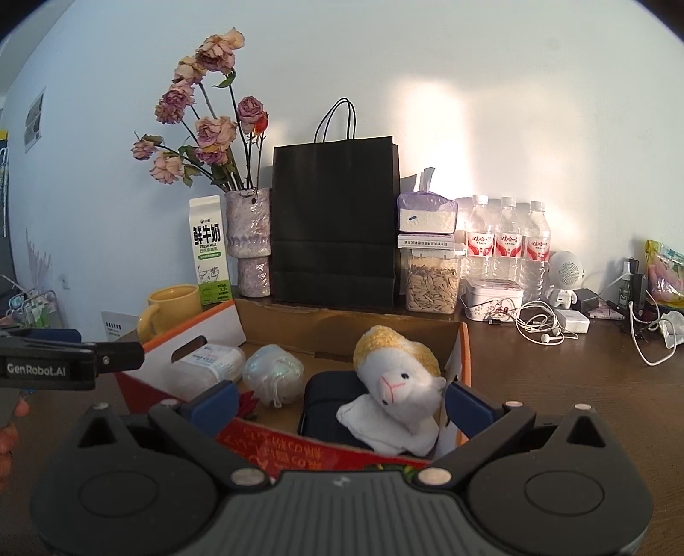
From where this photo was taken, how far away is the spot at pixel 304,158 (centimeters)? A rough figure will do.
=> 57 centimeters
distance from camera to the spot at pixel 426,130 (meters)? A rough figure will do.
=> 0.57 meters
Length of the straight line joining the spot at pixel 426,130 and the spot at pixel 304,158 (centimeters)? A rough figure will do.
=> 26 centimeters
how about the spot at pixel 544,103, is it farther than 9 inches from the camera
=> yep
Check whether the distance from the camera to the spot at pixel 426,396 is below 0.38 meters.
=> yep
